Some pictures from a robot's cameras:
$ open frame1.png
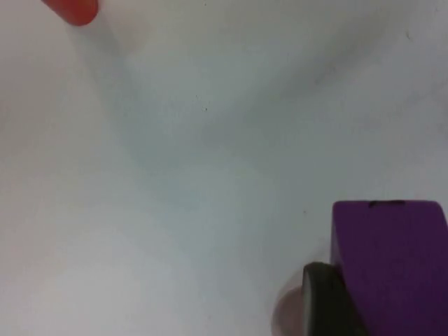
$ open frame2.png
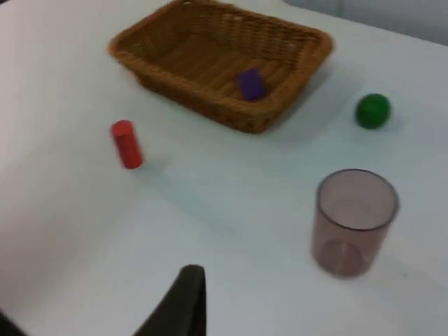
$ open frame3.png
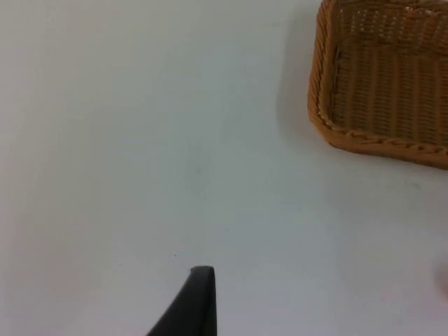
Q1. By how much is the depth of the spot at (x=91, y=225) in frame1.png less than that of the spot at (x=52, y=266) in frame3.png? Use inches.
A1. 3.3

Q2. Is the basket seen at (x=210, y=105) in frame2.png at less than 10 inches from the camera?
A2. Nope

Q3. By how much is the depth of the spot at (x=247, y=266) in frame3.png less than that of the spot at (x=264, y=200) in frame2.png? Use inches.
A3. 3.5

